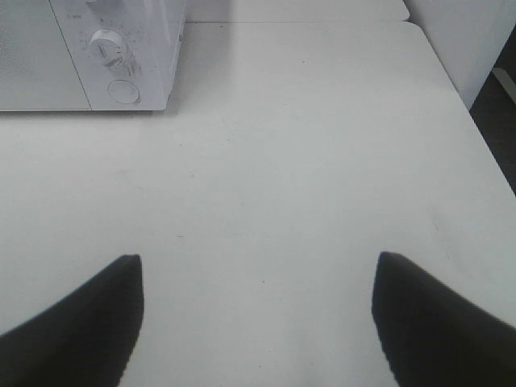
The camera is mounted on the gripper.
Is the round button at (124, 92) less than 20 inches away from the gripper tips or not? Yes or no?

Yes

